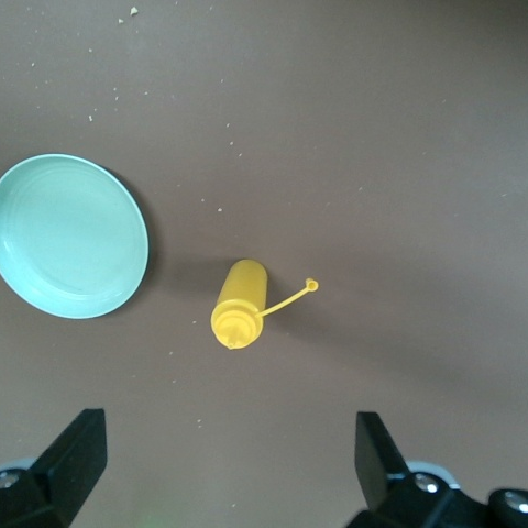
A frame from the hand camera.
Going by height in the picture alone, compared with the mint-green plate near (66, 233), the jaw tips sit lower.
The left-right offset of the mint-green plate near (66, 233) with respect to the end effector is 22.8 cm to the left.
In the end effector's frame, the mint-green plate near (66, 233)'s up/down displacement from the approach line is 5.7 cm up.
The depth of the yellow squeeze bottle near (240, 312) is 37.8 cm.
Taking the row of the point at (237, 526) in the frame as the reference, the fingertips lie above it.
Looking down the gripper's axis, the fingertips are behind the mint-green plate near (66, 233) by 36.8 cm.
